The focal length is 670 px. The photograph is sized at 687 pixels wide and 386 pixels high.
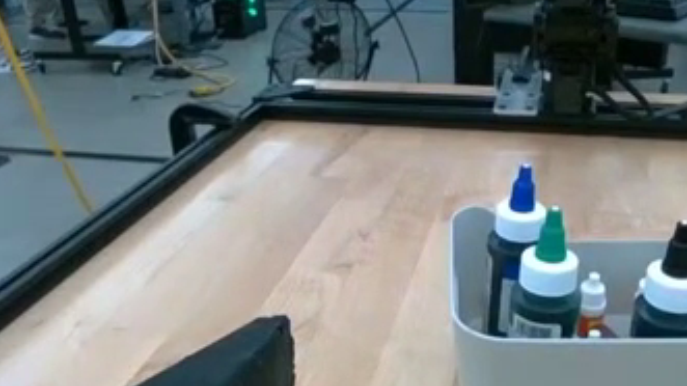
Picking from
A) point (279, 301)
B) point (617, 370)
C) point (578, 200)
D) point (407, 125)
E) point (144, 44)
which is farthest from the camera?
point (144, 44)

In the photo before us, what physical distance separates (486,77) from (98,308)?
81.7 centimetres

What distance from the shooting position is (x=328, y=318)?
439 millimetres

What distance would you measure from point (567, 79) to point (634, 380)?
49.6 centimetres

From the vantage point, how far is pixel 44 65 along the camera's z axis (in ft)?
14.22

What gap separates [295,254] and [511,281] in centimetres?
22.5

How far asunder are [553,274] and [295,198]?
0.34m

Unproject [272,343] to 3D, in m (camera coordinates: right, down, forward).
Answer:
(-0.009, 0.021, 0.095)

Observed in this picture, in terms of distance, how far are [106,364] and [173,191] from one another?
24.6 cm

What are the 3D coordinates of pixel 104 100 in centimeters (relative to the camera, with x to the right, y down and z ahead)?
(-119.5, -46.7, 360.6)

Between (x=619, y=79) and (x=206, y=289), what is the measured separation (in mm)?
496

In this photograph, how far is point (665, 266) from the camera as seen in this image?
28.6 cm

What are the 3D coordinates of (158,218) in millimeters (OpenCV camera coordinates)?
(-154, 22, 594)

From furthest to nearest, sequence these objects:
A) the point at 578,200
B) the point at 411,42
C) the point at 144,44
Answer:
the point at 144,44, the point at 411,42, the point at 578,200

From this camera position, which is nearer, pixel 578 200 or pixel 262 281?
pixel 262 281

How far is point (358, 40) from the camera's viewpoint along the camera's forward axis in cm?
354.7

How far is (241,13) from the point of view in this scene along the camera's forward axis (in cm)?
429.2

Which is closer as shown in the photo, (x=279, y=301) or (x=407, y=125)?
(x=279, y=301)

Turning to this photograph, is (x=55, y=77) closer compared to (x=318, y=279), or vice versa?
(x=318, y=279)

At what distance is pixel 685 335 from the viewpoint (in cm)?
27.9

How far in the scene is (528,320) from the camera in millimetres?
303

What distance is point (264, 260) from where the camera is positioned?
0.51 metres

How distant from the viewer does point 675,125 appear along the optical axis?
0.68 m
